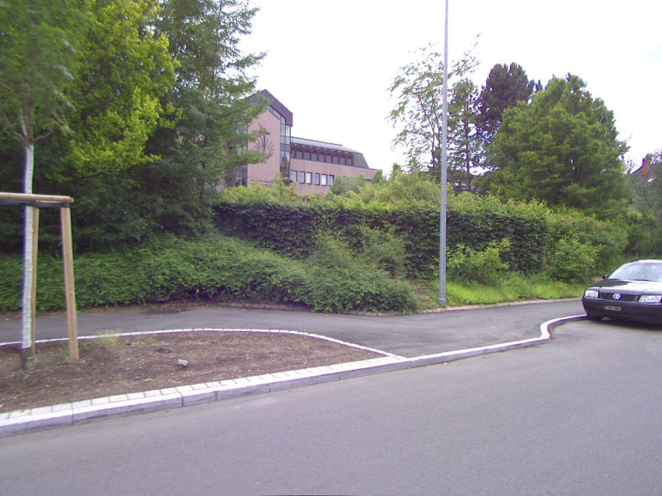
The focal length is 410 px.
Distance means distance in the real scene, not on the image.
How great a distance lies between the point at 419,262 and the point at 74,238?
29.1 ft

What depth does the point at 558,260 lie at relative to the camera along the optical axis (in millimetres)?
13621

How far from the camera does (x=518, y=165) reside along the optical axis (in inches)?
998

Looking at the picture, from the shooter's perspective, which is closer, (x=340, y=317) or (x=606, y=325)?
(x=340, y=317)

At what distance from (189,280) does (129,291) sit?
1240 mm

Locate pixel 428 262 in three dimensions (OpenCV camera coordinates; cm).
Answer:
(278, 40, 1186)

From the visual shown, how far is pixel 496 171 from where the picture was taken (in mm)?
28175

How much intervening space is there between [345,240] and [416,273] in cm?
223

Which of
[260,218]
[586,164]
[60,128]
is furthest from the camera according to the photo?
[586,164]

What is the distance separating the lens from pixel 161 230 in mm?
9985

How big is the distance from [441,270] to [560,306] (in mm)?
3045

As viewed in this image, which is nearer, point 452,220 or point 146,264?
point 146,264

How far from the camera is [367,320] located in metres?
7.83

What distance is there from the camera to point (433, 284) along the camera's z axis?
11.0m

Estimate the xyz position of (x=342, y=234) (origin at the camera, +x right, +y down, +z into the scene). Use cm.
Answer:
(33, -37, 1185)

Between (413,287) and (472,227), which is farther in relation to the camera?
(472,227)

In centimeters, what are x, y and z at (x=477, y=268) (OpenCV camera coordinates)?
(399, 54, 1135)

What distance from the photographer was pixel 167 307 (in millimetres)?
8308

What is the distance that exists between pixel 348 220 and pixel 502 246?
4373mm

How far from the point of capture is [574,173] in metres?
26.0

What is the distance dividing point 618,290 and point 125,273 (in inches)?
419

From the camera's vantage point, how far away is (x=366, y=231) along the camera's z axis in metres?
10.5

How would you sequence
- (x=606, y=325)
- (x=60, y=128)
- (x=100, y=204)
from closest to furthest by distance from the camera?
(x=60, y=128) < (x=606, y=325) < (x=100, y=204)
